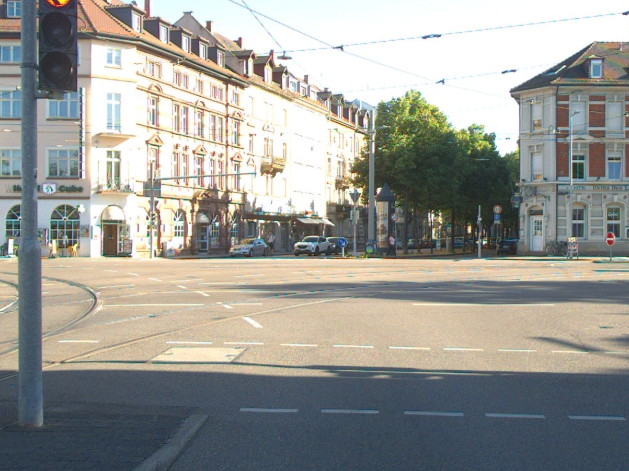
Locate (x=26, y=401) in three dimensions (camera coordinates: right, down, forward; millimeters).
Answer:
(-2411, 1328, 7309)

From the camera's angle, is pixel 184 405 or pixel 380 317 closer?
pixel 184 405

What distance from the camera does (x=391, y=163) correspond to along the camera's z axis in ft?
219

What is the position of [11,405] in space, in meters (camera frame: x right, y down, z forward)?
(-2.46, 1.32, 7.10)

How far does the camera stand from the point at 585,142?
5666 centimetres

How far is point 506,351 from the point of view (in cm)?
1048

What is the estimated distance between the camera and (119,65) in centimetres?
6227

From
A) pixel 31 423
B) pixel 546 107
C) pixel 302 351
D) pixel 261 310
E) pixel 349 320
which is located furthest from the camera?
pixel 546 107

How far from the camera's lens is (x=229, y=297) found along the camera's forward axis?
1803 centimetres

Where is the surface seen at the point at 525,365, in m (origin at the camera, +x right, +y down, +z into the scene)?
(2.35, 1.39, 9.29)

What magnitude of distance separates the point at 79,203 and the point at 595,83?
3586cm

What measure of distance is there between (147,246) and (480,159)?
109 feet

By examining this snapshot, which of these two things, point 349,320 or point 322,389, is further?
point 349,320

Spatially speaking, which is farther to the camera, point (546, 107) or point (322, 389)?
point (546, 107)

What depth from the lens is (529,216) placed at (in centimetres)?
5862

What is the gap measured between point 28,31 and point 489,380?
5.24 m

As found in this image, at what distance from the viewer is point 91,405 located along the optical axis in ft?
23.4

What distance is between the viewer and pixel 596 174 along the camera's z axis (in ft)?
186

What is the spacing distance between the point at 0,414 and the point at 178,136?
60.7 metres

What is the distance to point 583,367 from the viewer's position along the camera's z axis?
931 centimetres

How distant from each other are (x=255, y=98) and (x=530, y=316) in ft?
220

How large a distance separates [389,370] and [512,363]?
4.90 ft

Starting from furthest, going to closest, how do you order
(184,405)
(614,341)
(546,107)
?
(546,107), (614,341), (184,405)
